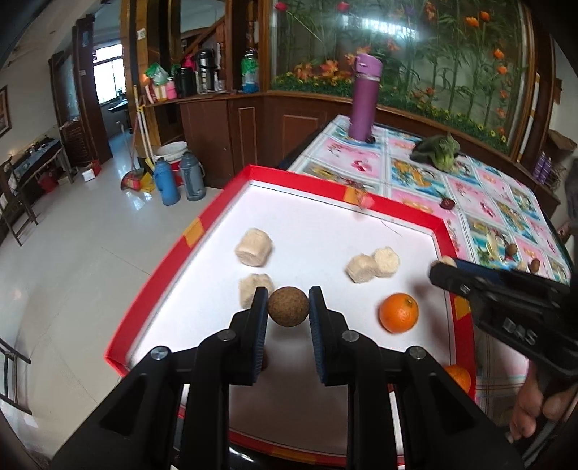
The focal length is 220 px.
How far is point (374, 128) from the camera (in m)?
0.572
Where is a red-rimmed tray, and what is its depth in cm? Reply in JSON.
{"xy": [288, 417], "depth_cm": 10.8}
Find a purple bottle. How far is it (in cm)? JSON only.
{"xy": [368, 67], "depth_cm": 35.6}
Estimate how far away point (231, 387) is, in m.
0.120
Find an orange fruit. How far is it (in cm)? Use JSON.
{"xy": [398, 310], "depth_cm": 14.1}
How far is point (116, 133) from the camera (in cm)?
275.4
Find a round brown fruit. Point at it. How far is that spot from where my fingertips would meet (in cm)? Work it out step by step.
Where the fingertips would meet: at (286, 296), depth ~ 13.1 cm
Round brown fruit: at (288, 302), depth ~ 10.7 cm
Forward = object depth - fingertip depth = 10.7 - 13.1 = -2.4 cm
Right of the fingertips ~ 0.1 cm
Down from the fingertips ~ -0.3 cm
Straight-line distance = sqrt(forward**2 + right**2 + down**2) = sqrt((-2.4)**2 + 0.1**2 + (-0.3)**2) = 2.4 cm
